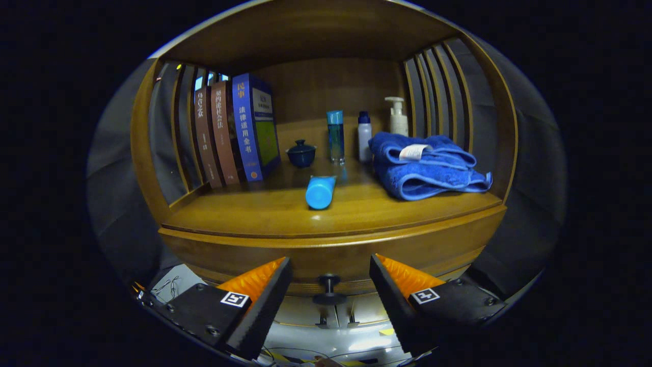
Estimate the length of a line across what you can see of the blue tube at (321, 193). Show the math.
Actual size ≈ 2.9 cm
Endpoints: (306, 190), (332, 195)
Size in pixels = √((332 - 306)² + (195 - 190)²) = 26 px
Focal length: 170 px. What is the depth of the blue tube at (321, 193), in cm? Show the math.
Distance = focal length · actual size / size in pixels = 170 · 2.9 / 26 = 19.0 cm
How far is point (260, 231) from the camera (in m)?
0.159
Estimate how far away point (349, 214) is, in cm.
17.8
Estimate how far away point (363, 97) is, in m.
0.391
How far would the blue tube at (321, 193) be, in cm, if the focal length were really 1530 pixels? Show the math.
Distance = focal length · actual size / size in pixels = 1530 · 2.9 / 26 = 170.7 cm
